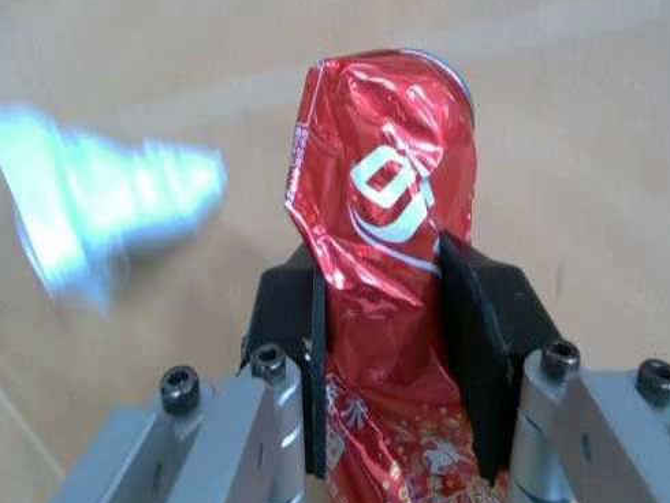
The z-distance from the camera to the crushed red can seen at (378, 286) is 11.8 cm.
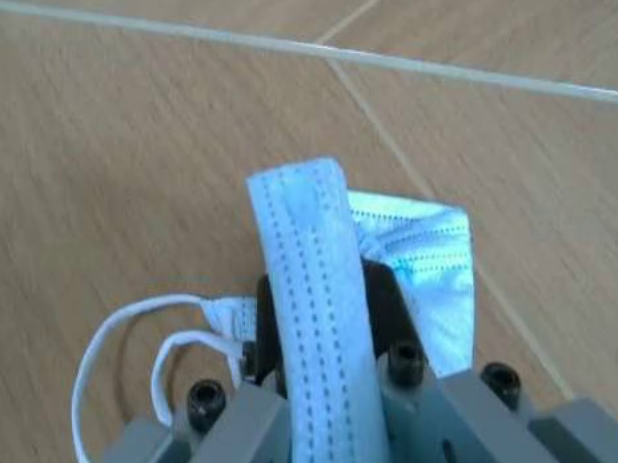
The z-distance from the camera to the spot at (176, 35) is 17.4 cm.
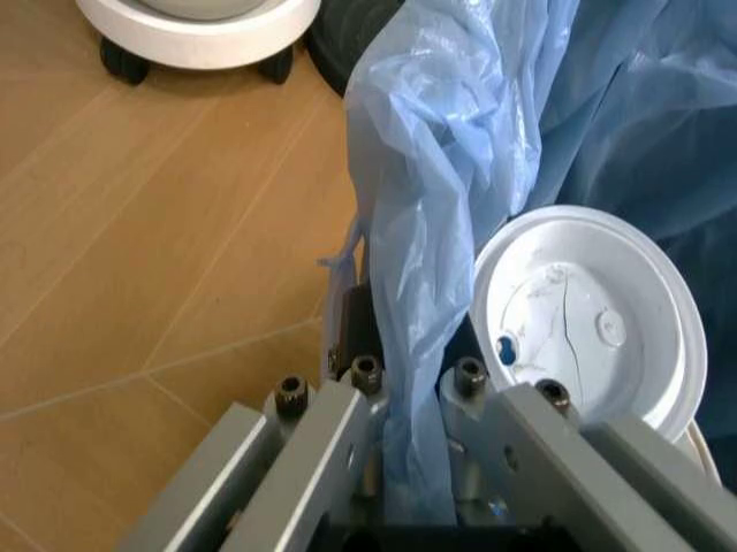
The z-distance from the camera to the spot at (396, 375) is 9.2 cm.
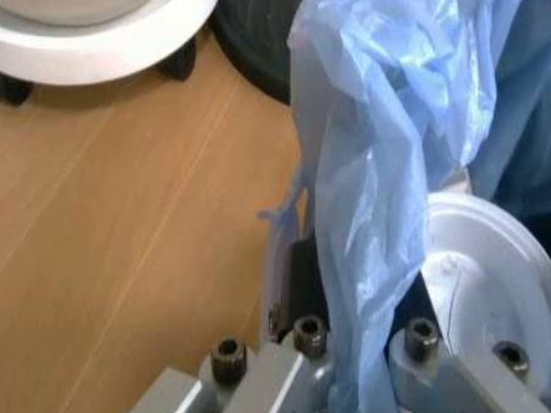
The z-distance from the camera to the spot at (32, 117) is 59.3 cm.
